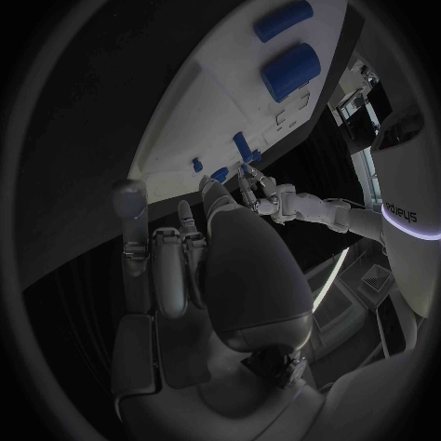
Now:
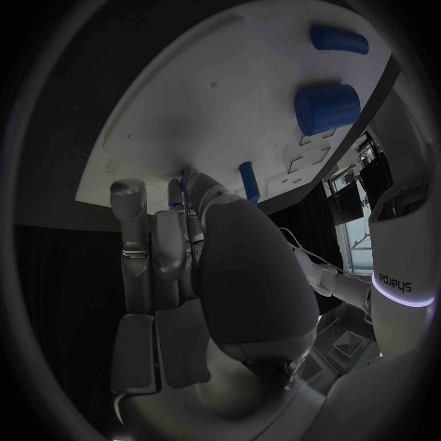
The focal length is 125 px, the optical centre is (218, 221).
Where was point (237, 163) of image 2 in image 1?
[231, 136]
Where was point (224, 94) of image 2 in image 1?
[206, 109]
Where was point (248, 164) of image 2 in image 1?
[240, 133]
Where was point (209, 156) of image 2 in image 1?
[209, 142]
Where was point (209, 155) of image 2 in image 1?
[209, 142]
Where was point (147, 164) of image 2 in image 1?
[169, 166]
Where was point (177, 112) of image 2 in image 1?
[181, 132]
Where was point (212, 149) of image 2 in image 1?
[209, 138]
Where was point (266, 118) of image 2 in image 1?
[243, 98]
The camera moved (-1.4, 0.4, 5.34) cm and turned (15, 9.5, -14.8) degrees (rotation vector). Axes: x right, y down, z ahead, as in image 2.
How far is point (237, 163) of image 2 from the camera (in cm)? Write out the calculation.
In image 1: (231, 136)
Lens distortion: too large to triangulate
Depth ≈ 13.6 cm
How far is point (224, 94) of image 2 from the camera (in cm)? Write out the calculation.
In image 1: (206, 109)
Lens distortion: too large to triangulate
Depth ≈ 6.1 cm
